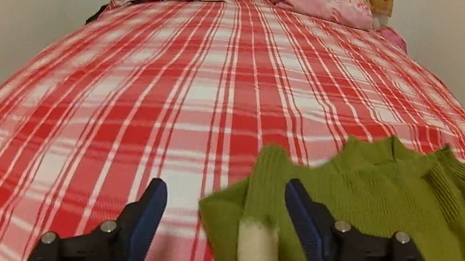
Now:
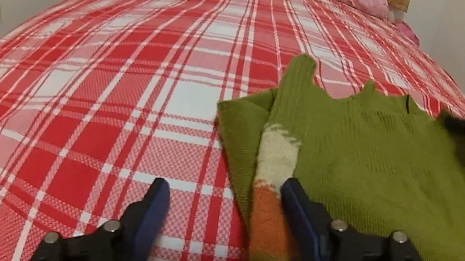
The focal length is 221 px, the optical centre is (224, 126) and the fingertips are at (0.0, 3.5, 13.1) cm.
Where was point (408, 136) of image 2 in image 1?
[394, 194]
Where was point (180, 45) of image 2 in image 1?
[161, 122]
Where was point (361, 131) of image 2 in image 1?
[342, 203]
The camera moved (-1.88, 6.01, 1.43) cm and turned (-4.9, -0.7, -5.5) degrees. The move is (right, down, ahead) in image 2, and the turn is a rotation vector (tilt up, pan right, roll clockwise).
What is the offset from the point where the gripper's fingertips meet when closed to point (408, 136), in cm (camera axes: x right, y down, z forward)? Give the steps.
Same point in image 1: (394, 194)
Lens distortion: too large to triangulate
Depth: about 18.0 cm
Right of the camera: about 20.1 cm
Down from the camera: about 1.1 cm
Offset = (right, down, depth) - fingertips = (20.1, 1.1, 18.0) - (0.0, 3.5, 13.1) = (20.1, -2.4, 4.9) cm
Would closing now pinch that exact spot? no
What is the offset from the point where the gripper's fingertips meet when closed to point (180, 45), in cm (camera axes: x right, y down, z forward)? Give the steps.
Same point in image 1: (161, 122)
Lens distortion: too large to triangulate
Depth: about 24.2 cm
Right of the camera: about -5.2 cm
Down from the camera: about -9.4 cm
Offset = (right, down, depth) - fingertips = (-5.2, -9.4, 24.2) - (0.0, 3.5, 13.1) = (-5.2, -12.9, 11.1) cm
Would closing now pinch that exact spot? no
